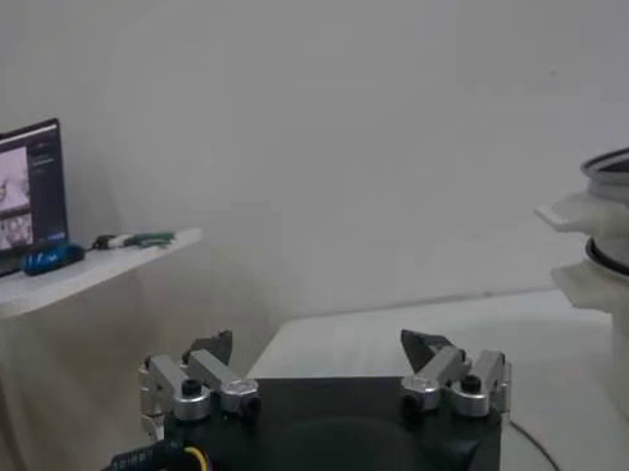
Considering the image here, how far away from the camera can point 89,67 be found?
0.77 metres

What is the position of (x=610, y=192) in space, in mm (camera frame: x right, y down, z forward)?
(208, -30, 303)

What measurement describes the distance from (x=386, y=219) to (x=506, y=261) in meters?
0.20

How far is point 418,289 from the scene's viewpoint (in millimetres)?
730

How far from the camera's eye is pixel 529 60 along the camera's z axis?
623mm

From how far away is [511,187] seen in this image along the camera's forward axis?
664 mm

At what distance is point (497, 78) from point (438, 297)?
0.36m

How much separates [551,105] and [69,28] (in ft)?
2.76

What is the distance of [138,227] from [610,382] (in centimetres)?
76.7

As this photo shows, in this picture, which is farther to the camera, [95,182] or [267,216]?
[95,182]

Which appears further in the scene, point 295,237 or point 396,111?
point 295,237

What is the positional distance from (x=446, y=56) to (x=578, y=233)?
1.103 ft

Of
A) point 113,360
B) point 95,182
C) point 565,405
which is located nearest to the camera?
point 565,405

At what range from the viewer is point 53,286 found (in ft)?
1.29

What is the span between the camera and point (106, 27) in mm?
751

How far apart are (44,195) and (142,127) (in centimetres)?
20.9

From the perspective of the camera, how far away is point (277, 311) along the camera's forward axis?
2.604 feet

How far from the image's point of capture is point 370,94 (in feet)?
2.23

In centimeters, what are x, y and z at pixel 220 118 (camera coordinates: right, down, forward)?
(-16.6, -20.7, 74.0)

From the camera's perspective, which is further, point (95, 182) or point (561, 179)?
point (95, 182)

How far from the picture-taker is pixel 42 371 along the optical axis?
93.9cm

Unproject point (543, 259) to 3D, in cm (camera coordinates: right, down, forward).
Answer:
(36.1, 3.7, 67.6)

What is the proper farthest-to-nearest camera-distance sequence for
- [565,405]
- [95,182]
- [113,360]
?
[113,360], [95,182], [565,405]
